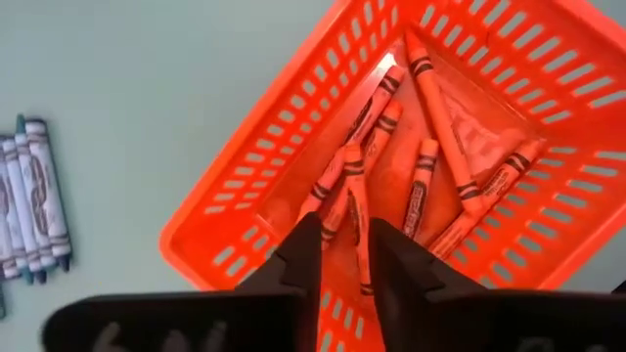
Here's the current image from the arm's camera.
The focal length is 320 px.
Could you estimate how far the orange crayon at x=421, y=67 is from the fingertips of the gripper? about 3.3 inches
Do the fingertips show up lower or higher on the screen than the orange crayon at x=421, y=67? lower
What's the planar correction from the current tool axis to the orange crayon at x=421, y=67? right: 1.4 inches, up: 2.0 inches
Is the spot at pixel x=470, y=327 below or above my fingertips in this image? below
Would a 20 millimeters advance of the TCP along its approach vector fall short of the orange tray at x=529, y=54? yes
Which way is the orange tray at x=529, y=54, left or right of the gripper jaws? right
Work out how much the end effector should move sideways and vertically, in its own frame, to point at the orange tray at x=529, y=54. right: 2.7 inches, up: 2.2 inches
